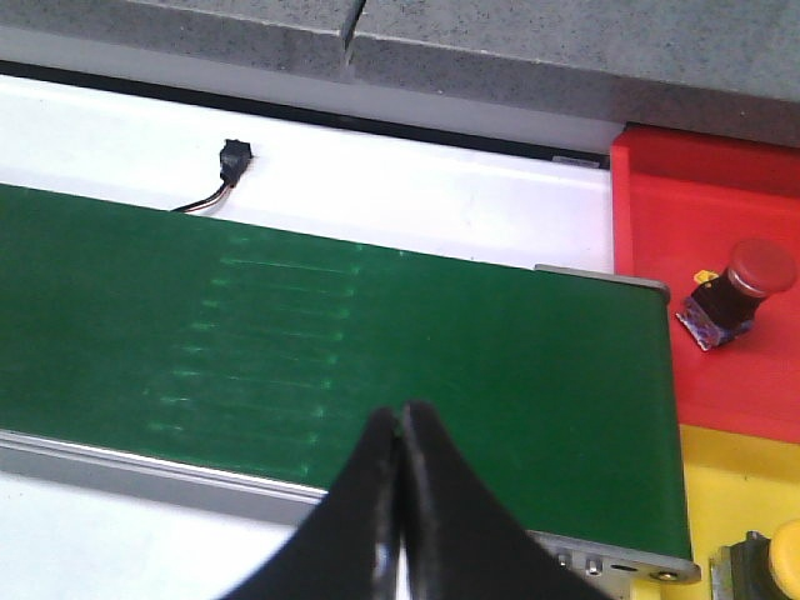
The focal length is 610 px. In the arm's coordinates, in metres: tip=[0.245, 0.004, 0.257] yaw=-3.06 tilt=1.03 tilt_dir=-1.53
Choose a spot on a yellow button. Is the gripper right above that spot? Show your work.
Yellow button: at (781, 560)
Spot straight below the gripper: below the picture
Error right in the picture ≈ 0.170 m
Error up in the picture ≈ 0.025 m
Picture right, in the arm's axes = (cos(yaw), sin(yaw)) = (cos(-3.06), sin(-3.06)) = (-0.997, -0.082)
Picture up, in the arm's axes = (-sin(yaw), cos(yaw)) = (0.082, -0.997)
Move = error right × picture right + error up × picture up = 0.170 × (-0.997, -0.082) + 0.025 × (0.082, -0.997) = (-0.167, -0.039) m
Goal = tip + move = (0.245, 0.004) + (-0.167, -0.039) = (0.078, -0.035) m
Distance to move = √((-0.167)² + (-0.039)²) = 0.171 m
Lined up (within 0.02 m)? 0.171 ≥ 0.02, so no
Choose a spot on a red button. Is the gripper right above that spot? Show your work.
Red button: at (740, 288)
Spot straight below the gripper: below the picture
Error right in the picture ≈ 0.207 m
Error up in the picture ≈ 0.178 m
Picture right, in the arm's axes = (cos(yaw), sin(yaw)) = (cos(-3.06), sin(-3.06)) = (-0.997, -0.082)
Picture up, in the arm's axes = (-sin(yaw), cos(yaw)) = (0.082, -0.997)
Move = error right × picture right + error up × picture up = 0.207 × (-0.997, -0.082) + 0.178 × (0.082, -0.997) = (-0.192, -0.194) m
Goal = tip + move = (0.245, 0.004) + (-0.192, -0.194) = (0.053, -0.190) m
Distance to move = √((-0.192)² + (-0.194)²) = 0.273 m
Lined up (within 0.02 m)? 0.273 ≥ 0.02, so no
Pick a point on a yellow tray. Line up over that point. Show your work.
Yellow tray: at (731, 489)
Spot straight below the gripper: below the picture
Error right in the picture ≈ 0.200 m
Error up in the picture ≈ 0.084 m
Picture right, in the arm's axes = (cos(yaw), sin(yaw)) = (cos(-3.06), sin(-3.06)) = (-0.997, -0.082)
Picture up, in the arm's axes = (-sin(yaw), cos(yaw)) = (0.082, -0.997)
Move = error right × picture right + error up × picture up = 0.200 × (-0.997, -0.082) + 0.084 × (0.082, -0.997) = (-0.193, -0.100) m
Goal = tip + move = (0.245, 0.004) + (-0.193, -0.100) = (0.052, -0.096) m
Distance to move = √((-0.193)² + (-0.100)²) = 0.217 m
Lined up before the move (within 0.02 m)? 0.217 ≥ 0.02, so no
